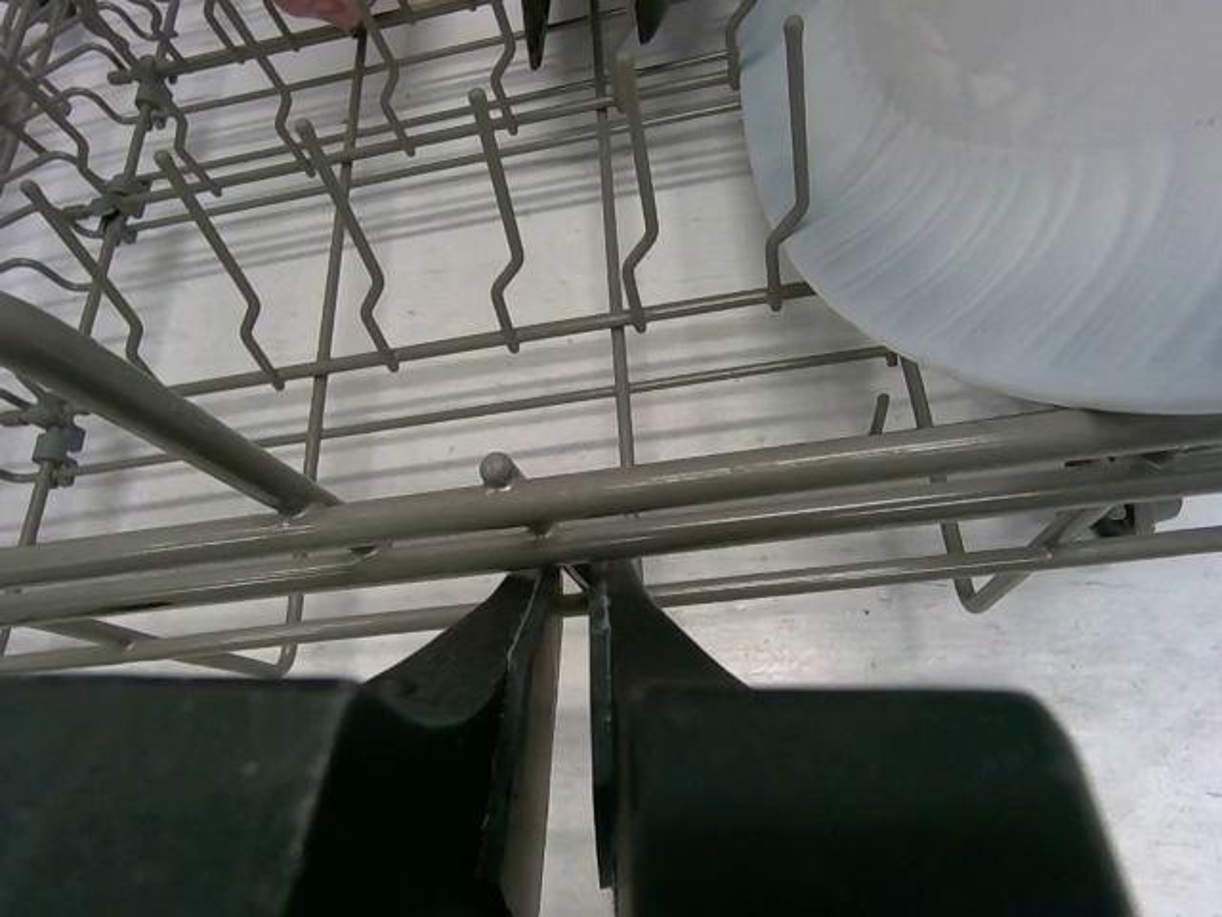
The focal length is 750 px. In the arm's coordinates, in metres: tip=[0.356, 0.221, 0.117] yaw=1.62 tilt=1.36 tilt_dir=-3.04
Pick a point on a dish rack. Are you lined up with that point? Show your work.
Dish rack: at (1110, 476)
Going straight down, the gripper lands at: (580, 553)
Offset right in the image ≈ 0.090 m
Offset up in the image ≈ 0.000 m
Image right, in the arm's axes = (cos(yaw), sin(yaw)) = (cos(1.62), sin(1.62)) = (-0.049, 0.999)
Image up, in the arm's axes = (-sin(yaw), cos(yaw)) = (-0.999, -0.049)
Move = offset right × image right + offset up × image up = 0.090 × (-0.049, 0.999) + 0.000 × (-0.999, -0.049) = (-0.004, 0.090) m
Goal = tip + move = (0.356, 0.221) + (-0.004, 0.090) = (0.352, 0.311) m
Length of the move = √((-0.004)² + 0.090²) = 0.090 m
Lined up (within 0.02 m)? 0.090 ≥ 0.02, so no
